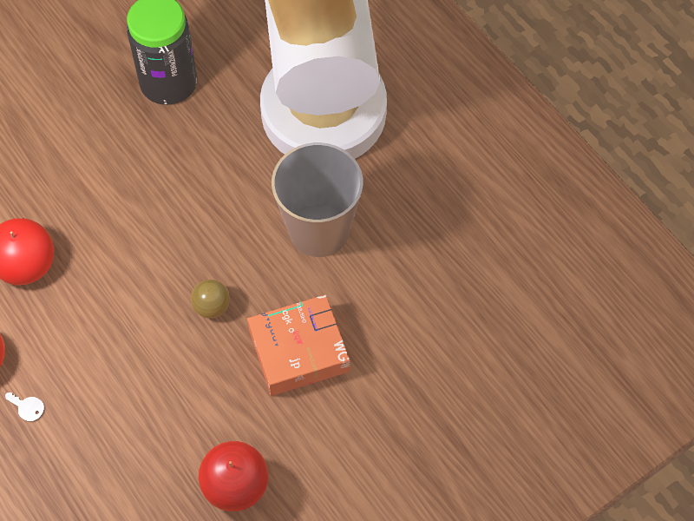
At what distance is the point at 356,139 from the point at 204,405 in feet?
1.08

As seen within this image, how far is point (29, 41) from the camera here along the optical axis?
64.71 inches

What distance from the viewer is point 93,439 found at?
4.695 feet

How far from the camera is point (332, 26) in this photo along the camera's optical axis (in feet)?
4.58

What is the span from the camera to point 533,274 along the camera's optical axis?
1511mm

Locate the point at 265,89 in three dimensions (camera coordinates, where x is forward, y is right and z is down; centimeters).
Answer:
(157.3, -8.9, -18.7)

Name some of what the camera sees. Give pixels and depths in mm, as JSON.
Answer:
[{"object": "box", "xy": [298, 345], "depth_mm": 1442}, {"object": "jar", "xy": [161, 50], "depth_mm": 1509}]

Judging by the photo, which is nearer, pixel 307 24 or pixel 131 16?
pixel 307 24

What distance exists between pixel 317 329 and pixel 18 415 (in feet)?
1.02

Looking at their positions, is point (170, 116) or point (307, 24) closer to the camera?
point (307, 24)

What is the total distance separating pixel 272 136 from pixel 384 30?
0.650 feet

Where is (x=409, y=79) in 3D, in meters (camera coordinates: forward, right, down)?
(1.620, 0.070, -0.203)

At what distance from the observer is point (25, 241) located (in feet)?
4.79

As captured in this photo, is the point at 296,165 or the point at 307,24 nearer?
the point at 307,24

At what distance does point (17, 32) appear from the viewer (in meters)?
1.65

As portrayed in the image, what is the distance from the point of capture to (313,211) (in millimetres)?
1540

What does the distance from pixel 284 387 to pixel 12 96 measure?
46.9cm

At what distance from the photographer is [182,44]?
1520 mm
